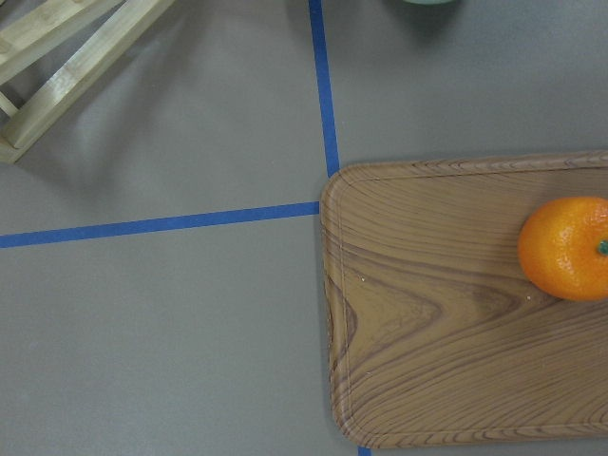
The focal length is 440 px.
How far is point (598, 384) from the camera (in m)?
0.333
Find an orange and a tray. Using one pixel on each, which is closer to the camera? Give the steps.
Orange: at (562, 246), depth ≈ 28.6 cm
Tray: at (452, 351), depth ≈ 33.5 cm
Compare the depths: 28.6 < 33.5
Answer: orange
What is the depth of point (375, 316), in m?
0.336
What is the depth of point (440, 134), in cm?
35.0
